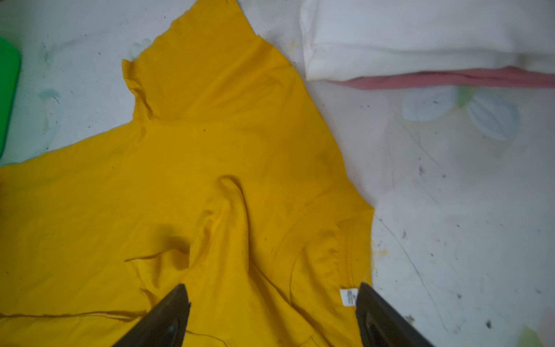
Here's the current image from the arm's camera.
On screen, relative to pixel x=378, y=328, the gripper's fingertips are higher.
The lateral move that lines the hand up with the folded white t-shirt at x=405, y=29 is 10 centimeters to the right.
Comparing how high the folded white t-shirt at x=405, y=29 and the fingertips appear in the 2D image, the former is higher.
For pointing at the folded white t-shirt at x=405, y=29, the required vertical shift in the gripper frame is up.
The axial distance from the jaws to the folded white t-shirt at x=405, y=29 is 11 centimeters.
